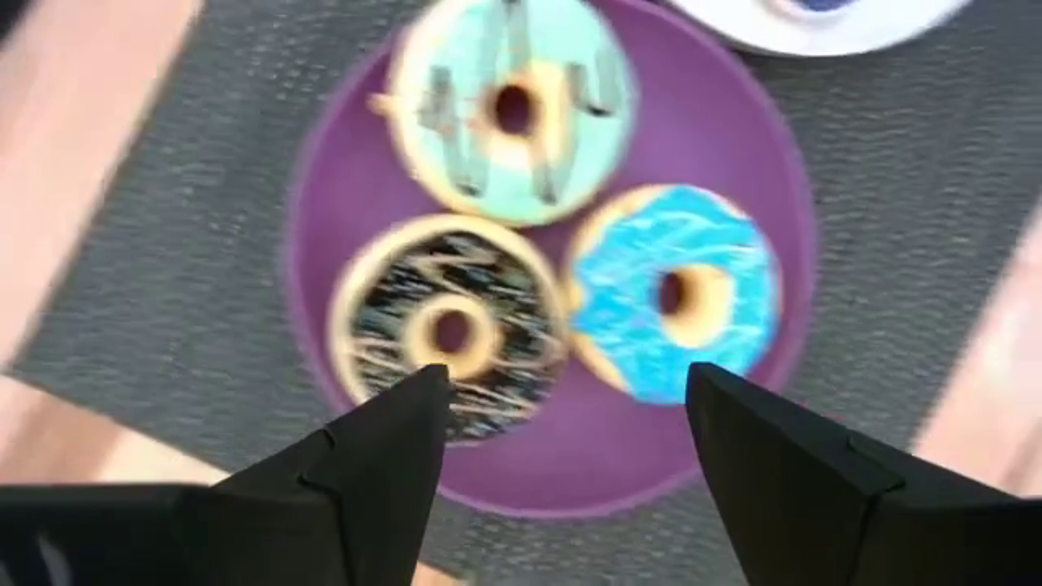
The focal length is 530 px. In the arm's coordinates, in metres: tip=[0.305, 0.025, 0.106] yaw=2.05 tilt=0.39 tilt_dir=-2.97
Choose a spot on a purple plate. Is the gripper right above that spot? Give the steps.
Purple plate: at (326, 179)
Where the gripper would land: (529, 359)
Gap right in the picture: about -0.071 m
Gap up in the picture: about 0.064 m
Picture right, in the arm's axes = (cos(yaw), sin(yaw)) = (cos(2.05), sin(2.05)) = (-0.461, 0.887)
Picture up, in the arm's axes = (-sin(yaw), cos(yaw)) = (-0.887, -0.461)
Move = gap right * picture right + gap up * picture up = -0.071 * (-0.461, 0.887) + 0.064 * (-0.887, -0.461) = (-0.024, -0.092) m
Goal = tip + move = (0.305, 0.025) + (-0.024, -0.092) = (0.281, -0.067) m
Length of the move = sqrt((-0.024)^2 + (-0.092)^2) = 0.095 m
Lined up (within 0.02 m)? 0.095 >= 0.02, so no
